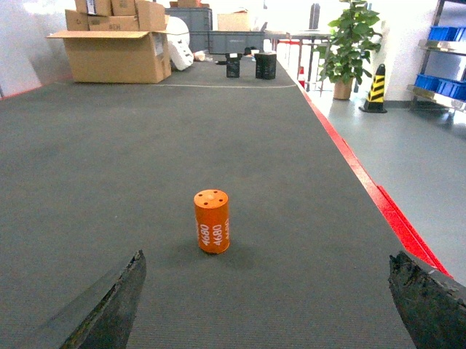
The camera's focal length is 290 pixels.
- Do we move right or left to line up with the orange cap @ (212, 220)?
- left
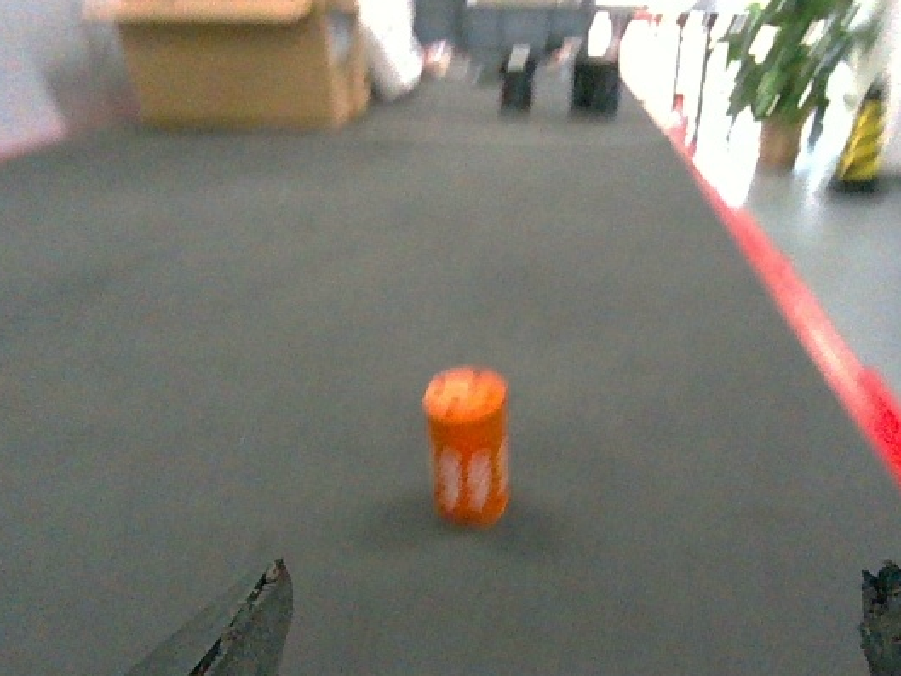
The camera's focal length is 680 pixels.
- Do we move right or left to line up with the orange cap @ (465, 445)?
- left
